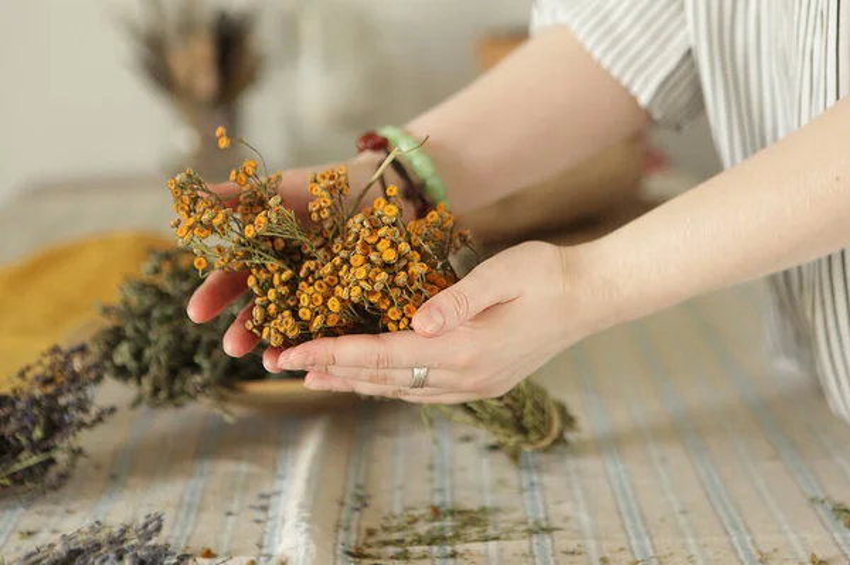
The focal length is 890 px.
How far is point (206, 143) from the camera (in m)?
1.849
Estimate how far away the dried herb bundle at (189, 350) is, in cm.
90.3
